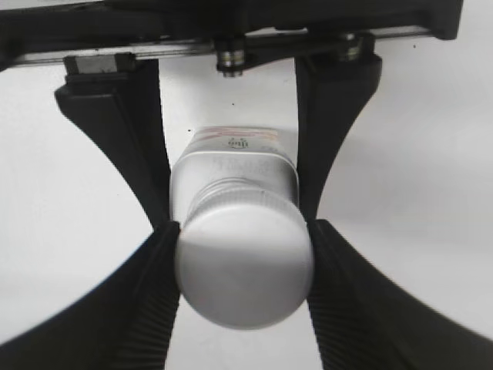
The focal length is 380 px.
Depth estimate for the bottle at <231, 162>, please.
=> 160 mm
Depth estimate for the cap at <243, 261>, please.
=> 101 mm
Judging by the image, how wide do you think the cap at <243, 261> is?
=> 38 mm
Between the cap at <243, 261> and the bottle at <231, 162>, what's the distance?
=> 65 mm
